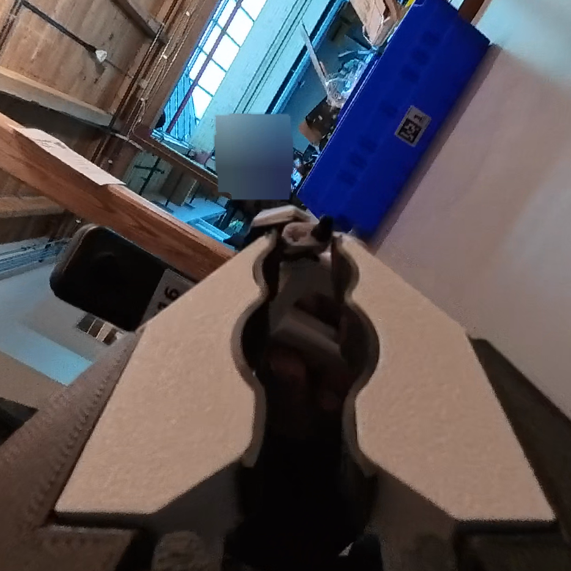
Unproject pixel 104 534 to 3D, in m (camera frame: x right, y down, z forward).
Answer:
(-0.022, 0.031, 0.063)

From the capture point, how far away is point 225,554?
11.55 inches

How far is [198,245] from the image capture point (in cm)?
207.9

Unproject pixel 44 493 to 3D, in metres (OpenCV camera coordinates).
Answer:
(-0.032, 0.028, 0.068)

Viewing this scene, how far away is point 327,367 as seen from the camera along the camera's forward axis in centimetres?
21.1

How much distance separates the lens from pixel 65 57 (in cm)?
495.7

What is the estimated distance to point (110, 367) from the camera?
88mm

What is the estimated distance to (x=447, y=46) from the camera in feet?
1.839

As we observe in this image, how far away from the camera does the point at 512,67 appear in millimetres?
434

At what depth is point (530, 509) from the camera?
0.063m

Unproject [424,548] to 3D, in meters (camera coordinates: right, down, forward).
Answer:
(0.017, 0.032, 0.059)

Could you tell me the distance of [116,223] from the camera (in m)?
2.086
